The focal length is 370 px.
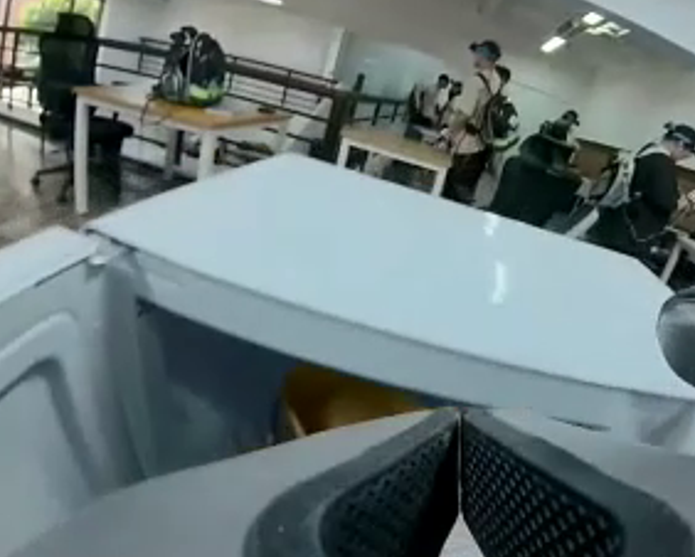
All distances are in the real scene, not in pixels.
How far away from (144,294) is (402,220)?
0.624ft

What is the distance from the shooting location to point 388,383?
0.180m

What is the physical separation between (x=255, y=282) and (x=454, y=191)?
96.27 inches

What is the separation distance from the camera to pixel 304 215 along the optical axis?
0.873ft

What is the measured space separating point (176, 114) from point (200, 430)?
1867 mm

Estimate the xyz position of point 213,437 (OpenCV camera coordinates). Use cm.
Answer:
(-12.1, 13.9, 32.9)

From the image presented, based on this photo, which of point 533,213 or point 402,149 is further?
point 402,149

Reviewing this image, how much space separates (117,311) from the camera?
20.0 centimetres

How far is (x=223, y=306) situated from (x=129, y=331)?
72 mm

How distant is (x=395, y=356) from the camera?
0.172 metres

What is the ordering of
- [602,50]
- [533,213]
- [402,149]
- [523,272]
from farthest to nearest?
1. [602,50]
2. [402,149]
3. [533,213]
4. [523,272]

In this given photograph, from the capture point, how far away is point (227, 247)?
0.207 m

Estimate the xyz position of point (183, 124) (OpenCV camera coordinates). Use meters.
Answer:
(-0.819, -0.710, 1.727)

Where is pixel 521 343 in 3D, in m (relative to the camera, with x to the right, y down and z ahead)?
(0.087, 0.036, 0.177)

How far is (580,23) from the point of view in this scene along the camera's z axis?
10.983ft

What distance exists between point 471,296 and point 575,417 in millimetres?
88

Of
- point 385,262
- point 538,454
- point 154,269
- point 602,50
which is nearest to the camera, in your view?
point 538,454

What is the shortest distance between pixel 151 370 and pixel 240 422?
13.1 centimetres

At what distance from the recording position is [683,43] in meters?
1.590

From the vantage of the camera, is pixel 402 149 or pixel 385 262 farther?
pixel 402 149

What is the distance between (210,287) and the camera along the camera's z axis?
0.601ft

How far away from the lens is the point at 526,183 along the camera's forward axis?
1.842 metres
